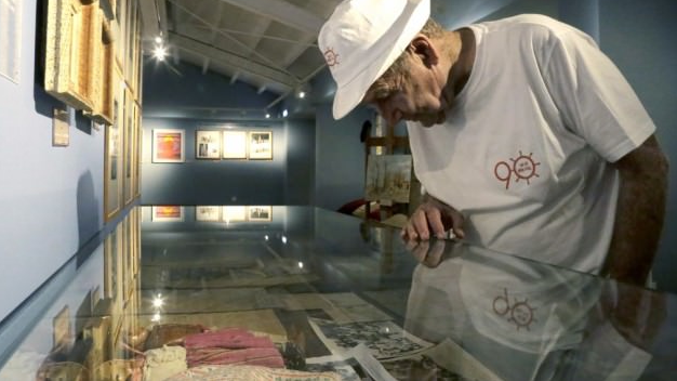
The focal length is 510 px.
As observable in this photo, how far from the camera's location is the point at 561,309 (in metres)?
0.64

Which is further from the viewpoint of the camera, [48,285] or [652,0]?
[652,0]

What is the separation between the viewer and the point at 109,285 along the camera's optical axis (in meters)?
0.77

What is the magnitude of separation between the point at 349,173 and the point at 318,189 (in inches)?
24.9

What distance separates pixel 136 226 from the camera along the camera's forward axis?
159cm

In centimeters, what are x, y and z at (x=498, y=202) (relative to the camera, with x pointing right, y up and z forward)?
(35, -3, 110)

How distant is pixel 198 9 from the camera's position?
21.7ft

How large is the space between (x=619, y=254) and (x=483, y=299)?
422mm

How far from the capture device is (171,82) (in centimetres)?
1062

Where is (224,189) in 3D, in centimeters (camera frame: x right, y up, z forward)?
(-261, 1, 1158)

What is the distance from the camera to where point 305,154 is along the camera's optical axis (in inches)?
458

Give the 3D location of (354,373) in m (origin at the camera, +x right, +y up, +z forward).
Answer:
(0.02, -0.18, 0.49)

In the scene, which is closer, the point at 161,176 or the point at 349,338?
the point at 349,338

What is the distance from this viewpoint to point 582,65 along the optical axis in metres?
0.93

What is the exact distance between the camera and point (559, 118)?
1007mm

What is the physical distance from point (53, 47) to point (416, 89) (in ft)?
2.34

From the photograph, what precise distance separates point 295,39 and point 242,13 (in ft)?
2.53

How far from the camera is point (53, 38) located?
98 centimetres

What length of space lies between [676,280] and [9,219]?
2.83m

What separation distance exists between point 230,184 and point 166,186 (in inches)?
55.7

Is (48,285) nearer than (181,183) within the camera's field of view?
Yes

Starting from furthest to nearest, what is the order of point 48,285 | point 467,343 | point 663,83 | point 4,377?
point 663,83
point 48,285
point 467,343
point 4,377

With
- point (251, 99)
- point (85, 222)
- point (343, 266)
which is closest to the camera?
point (343, 266)
